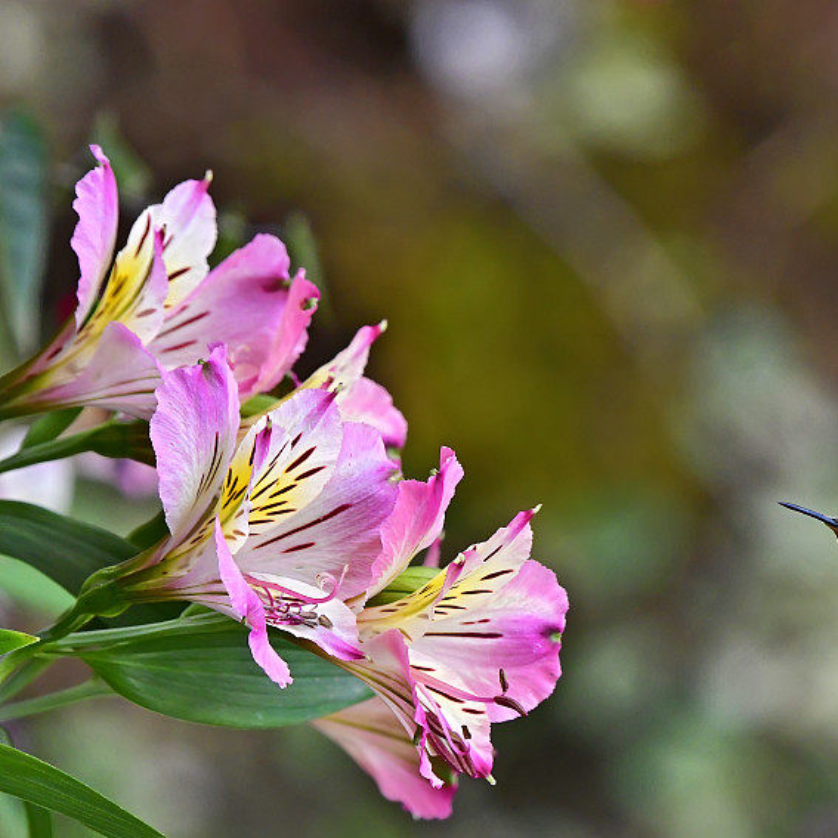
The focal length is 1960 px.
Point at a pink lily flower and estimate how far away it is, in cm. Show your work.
Pixel: (265, 512)
Edges: (191, 367), (339, 656)
Apparent span = √((339 - 191)² + (656 - 367)²) = 325 px
Real span ≈ 6.1 cm
Depth = focal length · real span / apparent span = 1960 · 6.1 / 325 = 36.8 cm
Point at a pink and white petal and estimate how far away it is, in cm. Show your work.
Pixel: (194, 438)
Edges: (179, 538), (215, 346)
Apparent span = √((215 - 179)² + (538 - 346)²) = 195 px
Real span ≈ 3.5 cm
Depth = focal length · real span / apparent span = 1960 · 3.5 / 195 = 35.2 cm
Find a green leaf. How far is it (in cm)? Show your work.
Pixel: (222, 679)
Edges: (77, 652), (373, 693)
Apparent span = √((373 - 77)² + (693 - 652)²) = 299 px
Real span ≈ 6.2 cm
Depth = focal length · real span / apparent span = 1960 · 6.2 / 299 = 40.6 cm
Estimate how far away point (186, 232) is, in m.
0.418
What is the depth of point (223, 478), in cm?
35.8
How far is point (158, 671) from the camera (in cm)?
40.3
